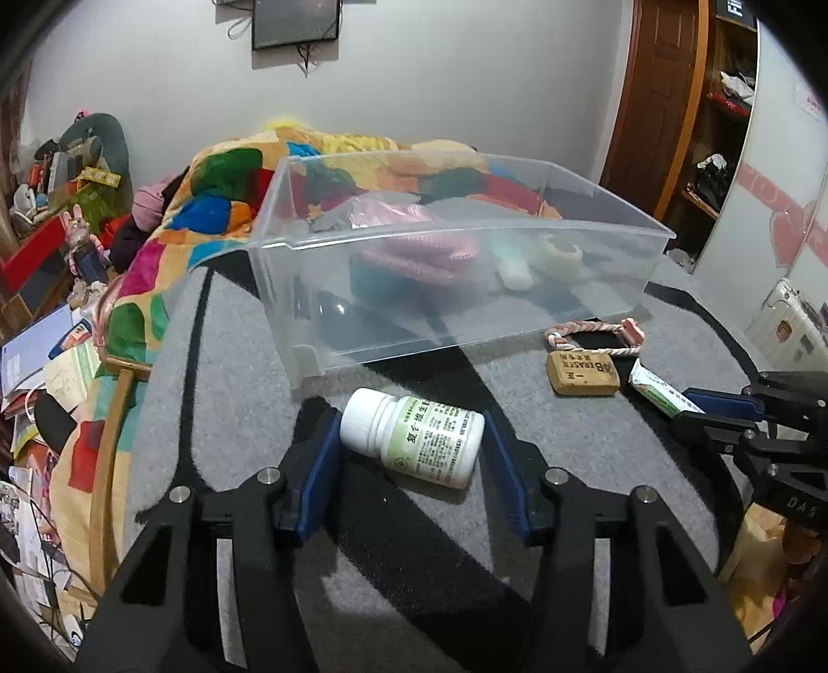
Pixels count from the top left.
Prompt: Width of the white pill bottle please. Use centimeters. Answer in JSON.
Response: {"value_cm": 2.9}

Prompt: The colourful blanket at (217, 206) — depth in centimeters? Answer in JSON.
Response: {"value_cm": 48.8}

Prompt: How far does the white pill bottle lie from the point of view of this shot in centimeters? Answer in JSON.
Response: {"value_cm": 10.3}

